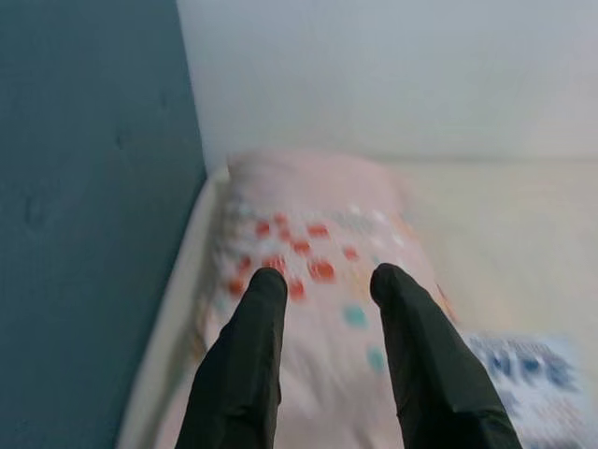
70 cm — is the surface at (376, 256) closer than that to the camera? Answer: Yes
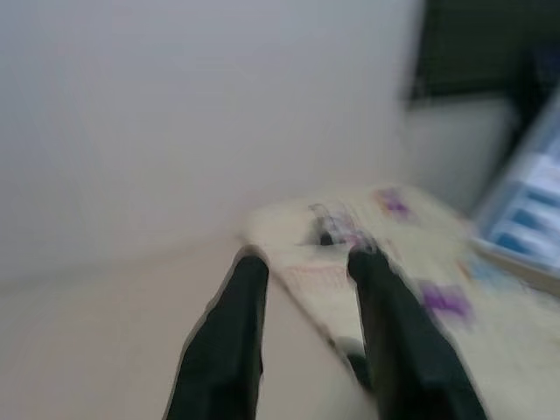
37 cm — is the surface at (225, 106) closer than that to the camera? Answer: No
